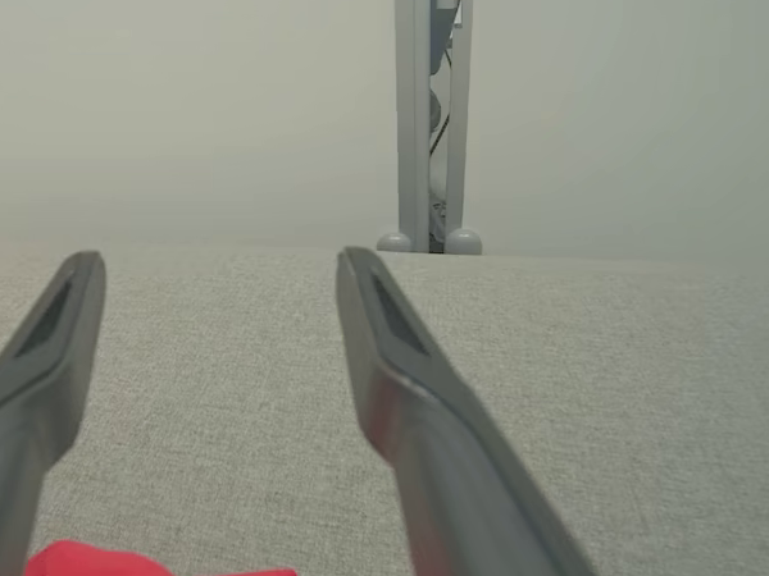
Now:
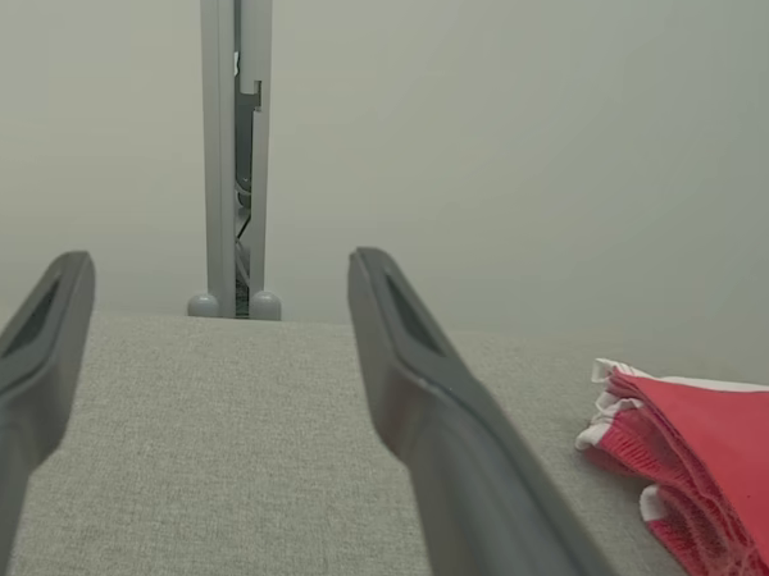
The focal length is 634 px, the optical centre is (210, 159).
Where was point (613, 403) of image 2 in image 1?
out of view
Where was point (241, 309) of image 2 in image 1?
[436, 246]
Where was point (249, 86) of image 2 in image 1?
[447, 0]
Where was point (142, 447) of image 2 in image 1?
hidden
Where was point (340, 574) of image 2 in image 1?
[670, 536]
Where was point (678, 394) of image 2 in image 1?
out of view
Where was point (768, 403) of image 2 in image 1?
out of view
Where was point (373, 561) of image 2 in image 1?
[708, 523]
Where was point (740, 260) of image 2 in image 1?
out of view
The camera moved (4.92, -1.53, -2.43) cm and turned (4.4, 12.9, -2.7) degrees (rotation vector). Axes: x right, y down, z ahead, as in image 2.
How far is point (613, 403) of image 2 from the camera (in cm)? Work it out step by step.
Match in image 1: out of view, so can't triangulate
Depth ≈ 31.9 cm
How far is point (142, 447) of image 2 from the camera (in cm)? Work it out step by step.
Match in image 1: hidden, so can't triangulate
Depth ≈ 33.0 cm
